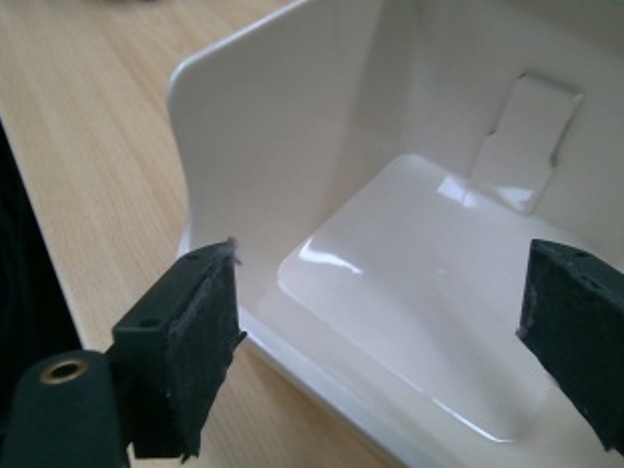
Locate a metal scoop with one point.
Metal scoop not found.
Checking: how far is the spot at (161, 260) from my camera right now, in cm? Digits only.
21.6
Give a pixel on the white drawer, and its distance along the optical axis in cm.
(440, 246), 22.2 cm
